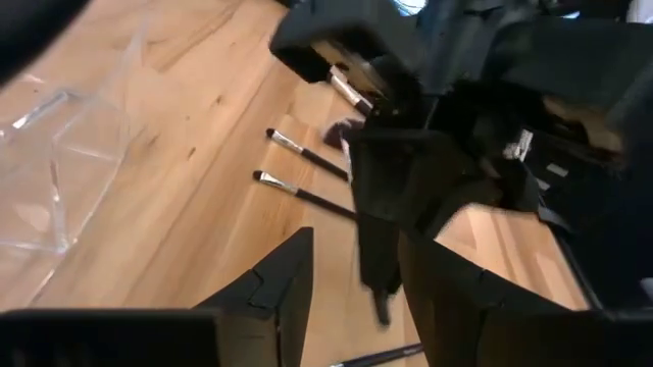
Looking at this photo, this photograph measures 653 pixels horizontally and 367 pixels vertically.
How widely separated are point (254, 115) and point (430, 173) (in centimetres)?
22.1

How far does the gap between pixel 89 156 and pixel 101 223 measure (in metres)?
0.05

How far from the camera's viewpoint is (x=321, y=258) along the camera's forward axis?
239mm

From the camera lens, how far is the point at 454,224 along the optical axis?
0.34 m

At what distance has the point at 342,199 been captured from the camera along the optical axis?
0.29 m

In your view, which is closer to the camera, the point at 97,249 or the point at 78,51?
the point at 97,249

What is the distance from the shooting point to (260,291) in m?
0.07

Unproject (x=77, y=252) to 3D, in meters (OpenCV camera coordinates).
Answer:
(-0.132, 0.034, 0.172)

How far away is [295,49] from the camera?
126 millimetres

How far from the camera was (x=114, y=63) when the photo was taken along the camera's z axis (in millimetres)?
279

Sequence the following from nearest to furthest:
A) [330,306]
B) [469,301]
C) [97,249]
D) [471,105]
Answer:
[469,301] → [471,105] → [97,249] → [330,306]

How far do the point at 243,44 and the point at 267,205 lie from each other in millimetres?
246

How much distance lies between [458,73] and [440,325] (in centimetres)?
10.2

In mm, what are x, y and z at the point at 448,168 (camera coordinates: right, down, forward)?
(51, -8, 141)

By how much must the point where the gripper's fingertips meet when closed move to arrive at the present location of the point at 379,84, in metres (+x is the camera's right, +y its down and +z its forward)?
(0.011, -0.062, 0.028)

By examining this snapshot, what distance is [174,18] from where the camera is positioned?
37.0 cm

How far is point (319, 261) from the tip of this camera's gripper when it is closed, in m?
0.13

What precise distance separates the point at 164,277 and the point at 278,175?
12.1 cm

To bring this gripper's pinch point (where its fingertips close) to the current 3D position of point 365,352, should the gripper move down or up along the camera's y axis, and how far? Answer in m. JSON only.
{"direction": "down", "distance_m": 0.084}

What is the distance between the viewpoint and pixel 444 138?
0.14 meters

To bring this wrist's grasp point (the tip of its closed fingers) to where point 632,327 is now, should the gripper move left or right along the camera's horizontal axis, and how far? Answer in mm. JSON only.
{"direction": "right", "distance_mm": 23}

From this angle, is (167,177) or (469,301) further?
(167,177)

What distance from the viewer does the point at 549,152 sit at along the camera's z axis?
64.5 cm

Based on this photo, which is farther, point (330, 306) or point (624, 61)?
point (330, 306)

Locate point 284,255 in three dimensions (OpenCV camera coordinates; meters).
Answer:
(-0.011, 0.017, 0.083)

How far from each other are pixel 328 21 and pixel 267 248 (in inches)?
6.12

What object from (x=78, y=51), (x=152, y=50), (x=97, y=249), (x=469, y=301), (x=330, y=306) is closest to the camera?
(x=469, y=301)
